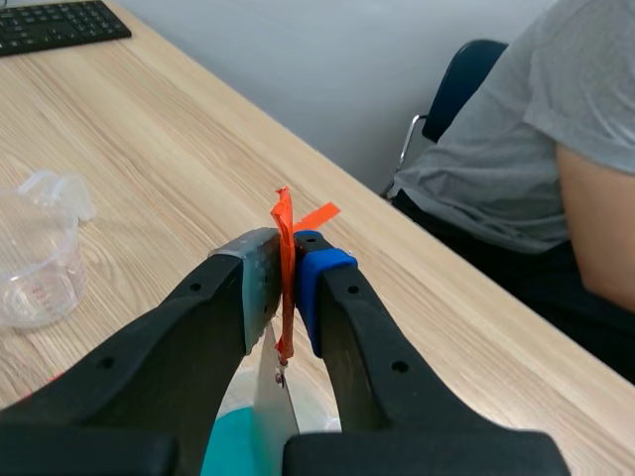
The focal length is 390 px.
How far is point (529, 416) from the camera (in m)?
0.36
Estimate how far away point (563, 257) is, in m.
0.70
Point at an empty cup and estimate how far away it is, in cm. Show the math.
Pixel: (39, 248)
Opposite edges: (45, 171), (45, 325)
Size in the image = 325 - 171 = 154 px
Physical size ~ 13.1 cm
Distance from the camera = focal length * physical size / size in the image = 390 * 13.1 / 154 = 33.2 cm
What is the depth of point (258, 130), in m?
0.56
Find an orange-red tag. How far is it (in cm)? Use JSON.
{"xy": [284, 260], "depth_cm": 12.0}
